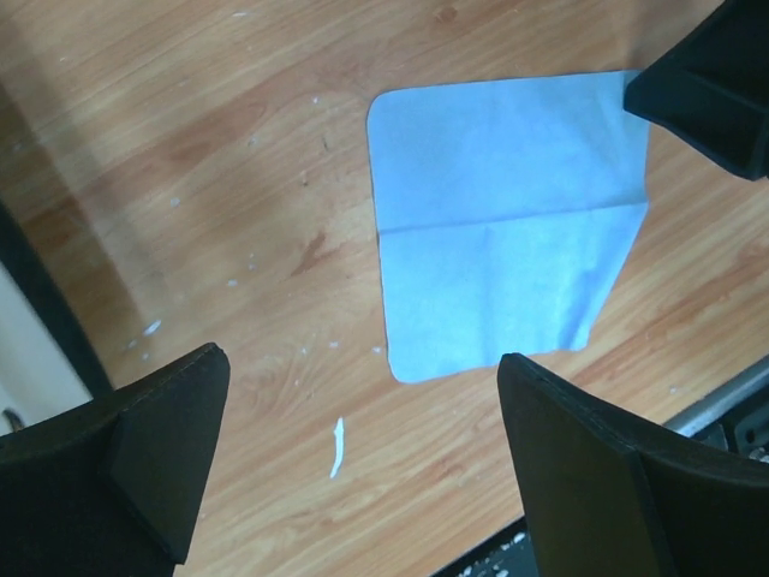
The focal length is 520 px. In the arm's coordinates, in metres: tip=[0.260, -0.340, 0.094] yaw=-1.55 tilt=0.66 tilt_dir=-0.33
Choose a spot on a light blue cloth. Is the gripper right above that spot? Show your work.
Light blue cloth: pixel (511, 156)
Where the gripper would land: (313, 285)
Error right in the image ~ 0.090 m
Error up in the image ~ 0.057 m
Image right, in the arm's axes = (cos(yaw), sin(yaw)) = (cos(-1.55), sin(-1.55)) = (0.021, -1.000)
Image up, in the arm's axes = (-sin(yaw), cos(yaw)) = (1.000, 0.021)
Move = error right * image right + error up * image up = 0.090 * (0.021, -1.000) + 0.057 * (1.000, 0.021) = (0.059, -0.089) m
Target = tip + move = (0.260, -0.340) + (0.059, -0.089) = (0.319, -0.429) m
Distance to move = sqrt(0.059**2 + (-0.089)**2) = 0.107 m
Lined up (within 0.02 m)? 0.107 >= 0.02, so no
